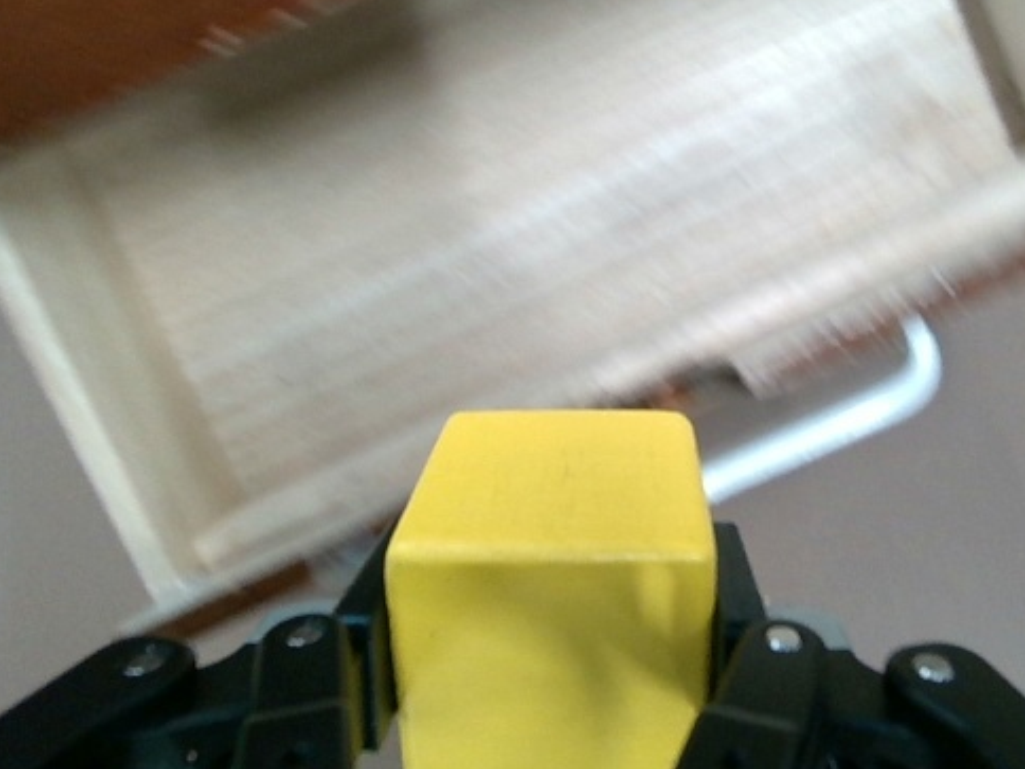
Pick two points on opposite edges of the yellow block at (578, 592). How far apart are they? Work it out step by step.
Physical span ≈ 4.8 cm
Endpoints: (388, 592), (714, 592)
Apparent span = 714 - 388 = 326 px
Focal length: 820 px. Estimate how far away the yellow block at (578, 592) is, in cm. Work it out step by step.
Depth = focal length · physical span / apparent span = 820 · 4.8 / 326 = 12.1 cm
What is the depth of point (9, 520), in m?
0.40
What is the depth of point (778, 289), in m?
0.24
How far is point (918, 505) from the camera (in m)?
0.40
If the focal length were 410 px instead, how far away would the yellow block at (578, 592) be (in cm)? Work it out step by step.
Depth = focal length · physical span / apparent span = 410 · 4.8 / 326 = 6.0 cm
